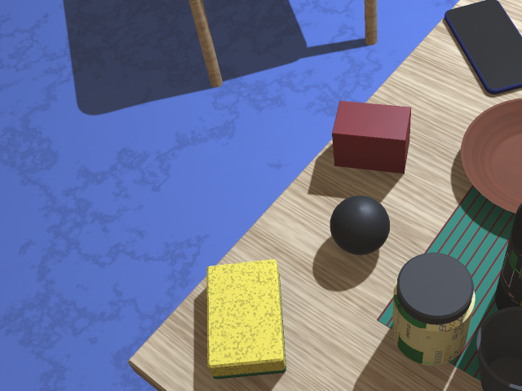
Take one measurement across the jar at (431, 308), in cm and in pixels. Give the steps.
Real span ≈ 6.6 cm
Edges: (393, 307), (472, 310)
Apparent span = √((472 − 393)² + (310 − 307)²) = 79 px
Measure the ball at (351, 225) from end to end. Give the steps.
Real span ≈ 5.8 cm
Edges: (329, 225), (389, 225)
Apparent span = 389 − 329 = 60 px
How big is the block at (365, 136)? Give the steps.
Real span ≈ 8.0 cm
Edges: (332, 133), (409, 140)
Apparent span = √((409 − 332)² + (140 − 133)²) = 77 px
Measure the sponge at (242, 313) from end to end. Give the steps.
Real span ≈ 11.1 cm
Edges: (239, 263), (247, 376)
Apparent span = √((247 − 239)² + (376 − 263)²) = 113 px
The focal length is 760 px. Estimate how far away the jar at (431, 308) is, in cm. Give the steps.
Depth = focal length × real span / apparent span = 760 × 6.6 / 79 = 63.5 cm
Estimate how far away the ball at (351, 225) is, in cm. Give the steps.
Depth = focal length × real span / apparent span = 760 × 5.8 / 60 = 73.5 cm
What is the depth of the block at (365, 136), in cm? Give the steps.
Depth = focal length × real span / apparent span = 760 × 8.0 / 77 = 79.0 cm
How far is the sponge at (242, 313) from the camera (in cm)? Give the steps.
Depth = focal length × real span / apparent span = 760 × 11.1 / 113 = 74.7 cm
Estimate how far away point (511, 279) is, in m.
0.66
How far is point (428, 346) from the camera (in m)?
0.66
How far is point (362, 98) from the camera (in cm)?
169.6
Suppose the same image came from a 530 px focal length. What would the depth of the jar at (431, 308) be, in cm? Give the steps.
Depth = focal length × real span / apparent span = 530 × 6.6 / 79 = 44.3 cm
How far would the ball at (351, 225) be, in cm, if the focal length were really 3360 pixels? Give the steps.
Depth = focal length × real span / apparent span = 3360 × 5.8 / 60 = 324.8 cm
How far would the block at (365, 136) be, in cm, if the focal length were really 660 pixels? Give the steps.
Depth = focal length × real span / apparent span = 660 × 8.0 / 77 = 68.6 cm
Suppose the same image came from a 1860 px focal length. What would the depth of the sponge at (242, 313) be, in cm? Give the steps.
Depth = focal length × real span / apparent span = 1860 × 11.1 / 113 = 182.7 cm
